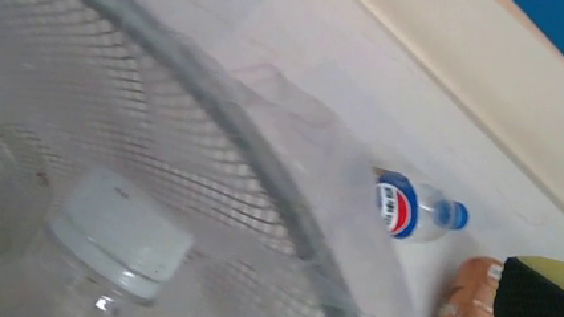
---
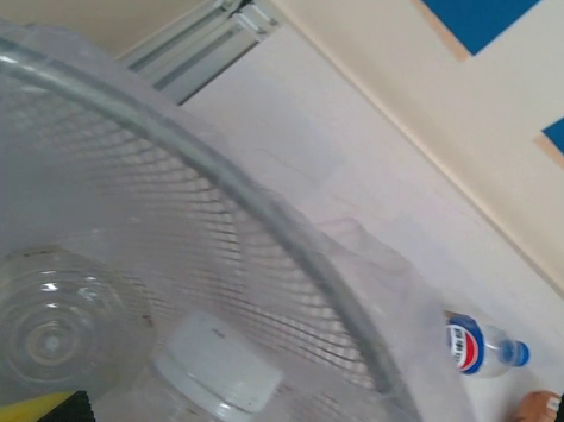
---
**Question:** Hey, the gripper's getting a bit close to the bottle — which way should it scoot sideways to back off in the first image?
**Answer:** left

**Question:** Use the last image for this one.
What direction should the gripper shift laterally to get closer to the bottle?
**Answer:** right

